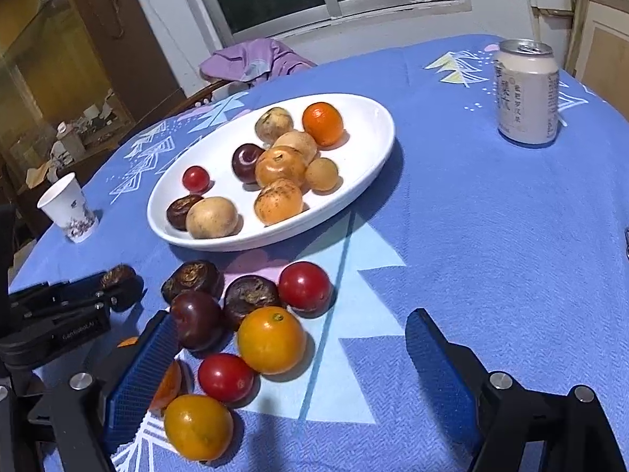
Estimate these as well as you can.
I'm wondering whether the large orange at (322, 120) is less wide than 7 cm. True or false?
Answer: true
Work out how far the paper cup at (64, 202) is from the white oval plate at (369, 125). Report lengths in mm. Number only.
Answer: 399
